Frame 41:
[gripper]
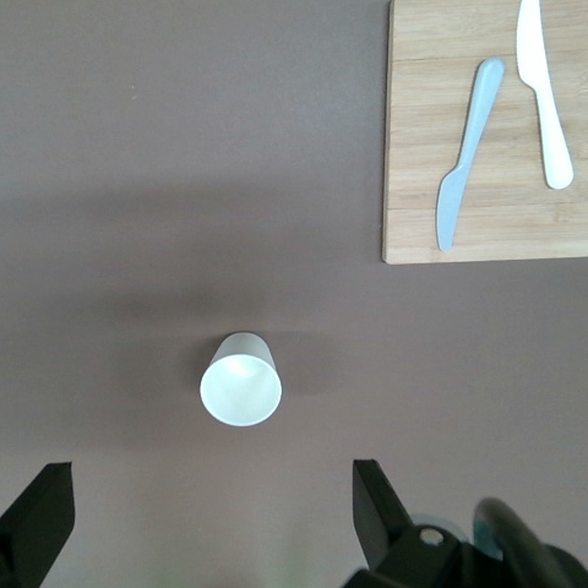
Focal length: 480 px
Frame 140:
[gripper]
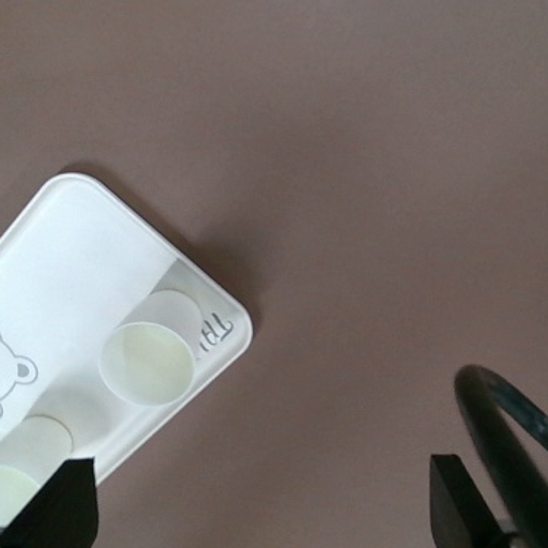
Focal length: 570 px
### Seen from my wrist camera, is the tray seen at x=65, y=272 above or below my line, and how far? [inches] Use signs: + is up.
0.3

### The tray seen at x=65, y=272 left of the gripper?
Yes.

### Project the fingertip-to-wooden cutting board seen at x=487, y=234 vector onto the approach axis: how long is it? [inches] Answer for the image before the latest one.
12.1

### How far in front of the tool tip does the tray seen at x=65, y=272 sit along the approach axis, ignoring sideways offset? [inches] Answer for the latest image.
13.3

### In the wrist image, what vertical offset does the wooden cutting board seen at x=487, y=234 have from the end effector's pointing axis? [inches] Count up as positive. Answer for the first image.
3.3

